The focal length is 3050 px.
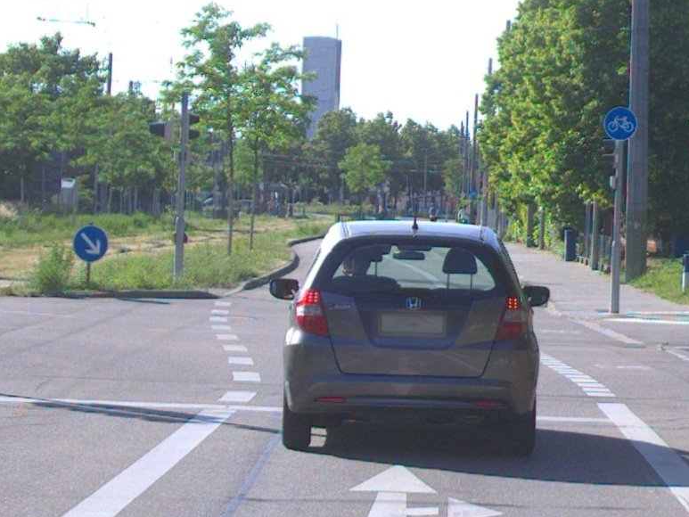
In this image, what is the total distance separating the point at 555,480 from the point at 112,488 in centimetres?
281

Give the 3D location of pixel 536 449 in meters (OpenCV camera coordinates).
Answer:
(1.22, 1.21, 19.41)

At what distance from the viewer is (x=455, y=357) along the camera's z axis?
741 inches

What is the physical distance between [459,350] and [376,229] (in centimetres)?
110

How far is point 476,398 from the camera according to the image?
62.1 feet

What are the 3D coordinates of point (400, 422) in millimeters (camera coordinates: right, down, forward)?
(348, 1023, 19086)

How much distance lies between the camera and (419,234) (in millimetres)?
19254

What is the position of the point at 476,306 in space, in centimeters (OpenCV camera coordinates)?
(82, 30, 1903)

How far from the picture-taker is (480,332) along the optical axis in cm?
1880

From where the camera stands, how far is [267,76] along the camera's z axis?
68.7 m

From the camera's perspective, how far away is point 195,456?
19.3m

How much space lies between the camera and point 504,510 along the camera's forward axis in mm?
16327

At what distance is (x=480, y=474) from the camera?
18582mm

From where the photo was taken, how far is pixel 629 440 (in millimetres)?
21954

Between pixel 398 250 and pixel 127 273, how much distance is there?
1304 inches
